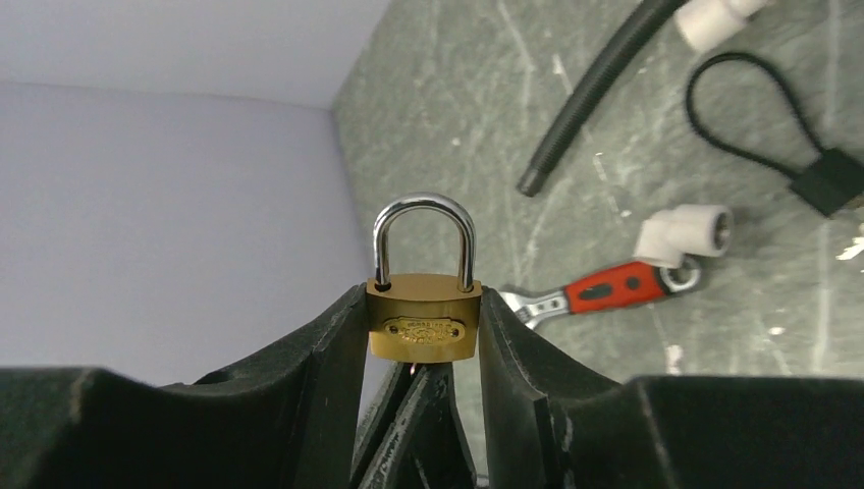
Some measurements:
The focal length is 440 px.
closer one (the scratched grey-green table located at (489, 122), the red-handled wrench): the red-handled wrench
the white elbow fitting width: 1.7 in
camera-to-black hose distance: 15.7 in
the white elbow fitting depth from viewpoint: 12.6 in
